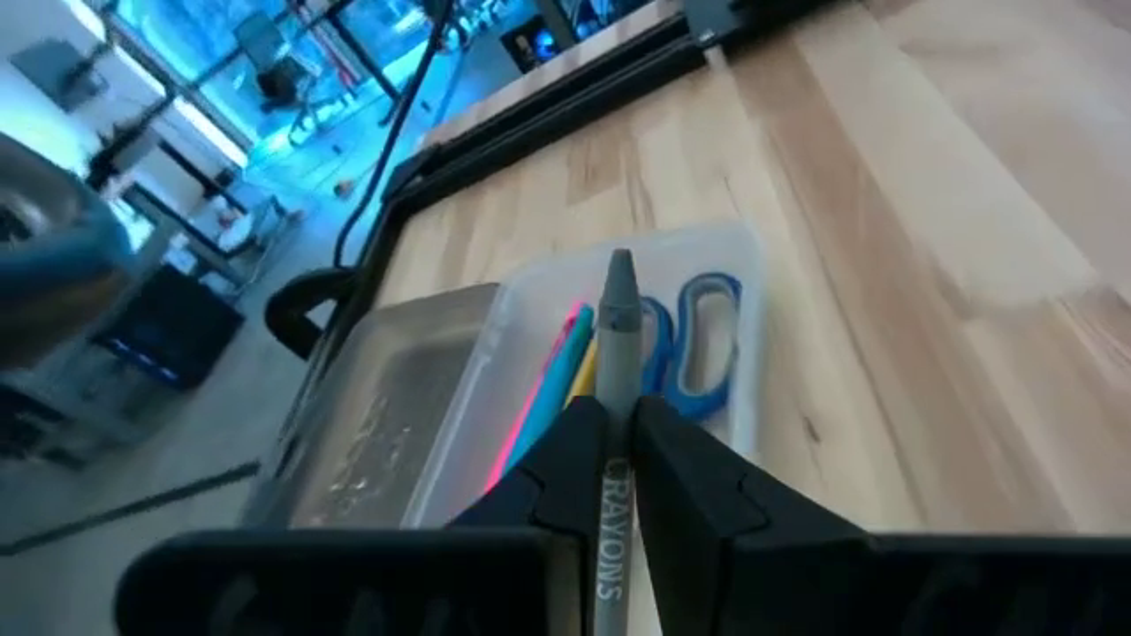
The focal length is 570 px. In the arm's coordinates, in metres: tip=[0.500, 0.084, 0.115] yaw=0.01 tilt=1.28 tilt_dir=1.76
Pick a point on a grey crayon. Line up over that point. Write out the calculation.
Grey crayon: pixel (619, 318)
Spot straight below the gripper: (622, 423)
Gap right in the picture ≈ 0.010 m
Gap up in the picture ≈ 0.004 m
Picture right, in the arm's axes = (cos(yaw), sin(yaw)) = (cos(0.01), sin(0.01)) = (1.000, 0.010)
Picture up, in the arm's axes = (-sin(yaw), cos(yaw)) = (-0.010, 1.000)
Move = gap right × picture right + gap up × picture up = 0.010 × (1.000, 0.010) + 0.004 × (-0.010, 1.000) = (0.010, 0.004) m
New position = tip + move = (0.500, 0.084) + (0.010, 0.004) = (0.510, 0.088) m
Distance to move = √(0.010² + 0.004²) = 0.011 m
Lined up before moving (within 0.02 m)? 0.011 < 0.02, so yes
